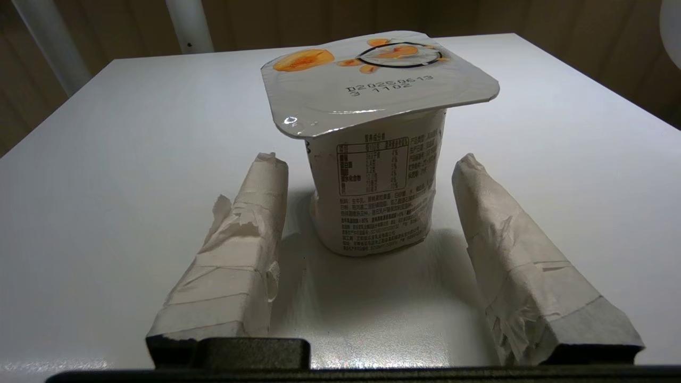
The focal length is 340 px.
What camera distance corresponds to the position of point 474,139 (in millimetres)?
277

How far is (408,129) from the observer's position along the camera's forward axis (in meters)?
0.140

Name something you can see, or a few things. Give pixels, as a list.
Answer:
- cup (375, 175)

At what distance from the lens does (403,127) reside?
0.138 meters

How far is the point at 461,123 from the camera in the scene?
290 mm

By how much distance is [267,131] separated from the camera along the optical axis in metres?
0.302
